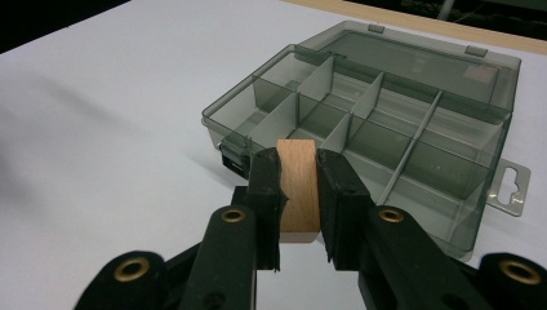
Input: Need depth of the small wooden block at (298,187) from the camera.
Output: 3.7 in
Input: Say the depth of the spot at (490,229).
Output: 7.5 in
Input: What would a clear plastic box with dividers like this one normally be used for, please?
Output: Sorting and storing small items.
Input: At what distance from the camera does the spot at (155,180) appear?
Output: 9.1 in
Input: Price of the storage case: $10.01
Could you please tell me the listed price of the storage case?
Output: $10.01
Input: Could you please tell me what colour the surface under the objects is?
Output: Mostly white.
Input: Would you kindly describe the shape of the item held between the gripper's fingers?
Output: It is a rectangular block with straight edges.
